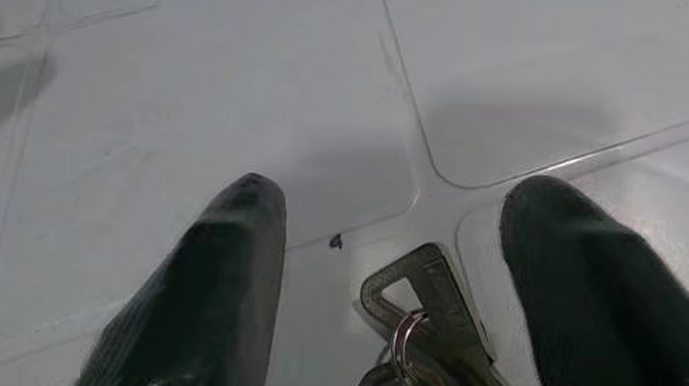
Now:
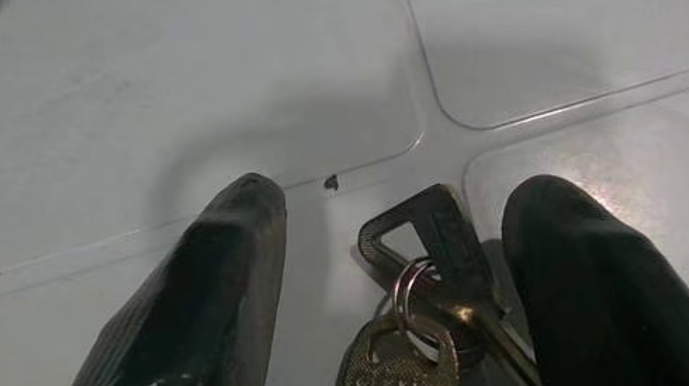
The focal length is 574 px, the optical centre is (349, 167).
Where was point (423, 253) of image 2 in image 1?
[419, 306]
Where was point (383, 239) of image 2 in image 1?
[382, 293]
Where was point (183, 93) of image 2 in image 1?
[201, 161]
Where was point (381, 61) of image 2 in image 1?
[381, 127]
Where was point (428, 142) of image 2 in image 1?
[423, 202]
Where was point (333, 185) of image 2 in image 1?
[338, 244]
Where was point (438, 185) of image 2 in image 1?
[430, 243]
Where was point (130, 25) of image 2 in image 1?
[154, 101]
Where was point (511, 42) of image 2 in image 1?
[499, 107]
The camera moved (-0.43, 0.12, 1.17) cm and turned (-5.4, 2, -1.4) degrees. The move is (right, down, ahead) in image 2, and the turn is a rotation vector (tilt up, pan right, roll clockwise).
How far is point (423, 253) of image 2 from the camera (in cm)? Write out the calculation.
Match in image 1: (419, 306)
Lens distortion: small
Corrected for the turn = (419, 306) rotated by (5.4, -2, 1.4) degrees = (395, 251)
Shift in x = 395 - 423 = -28 px
Pixels from centre = 395 - 349 = 46 px
Depth = (focal length × move right - pixels from centre × move ahead) / shift = (574 × (-0.43) - 46 × 1.17) / (-28) = (-246.82 - 53.82) / (-28) = -300.64 / (-28) = 10.7 cm
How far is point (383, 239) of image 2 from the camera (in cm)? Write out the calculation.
Match in image 1: (382, 293)
Lens distortion: small
Corrected for the turn = (382, 293) rotated by (5.4, -2, 1.4) degrees = (359, 238)
Shift in x = 359 - 383 = -24 px
Pixels from centre = 359 - 349 = 10 px
Depth = (focal length × move right - pixels from centre × move ahead) / shift = (574 × (-0.43) - 10 × 1.17) / (-24) = (-246.82 - 11.7) / (-24) = -258.52 / (-24) = 10.8 cm
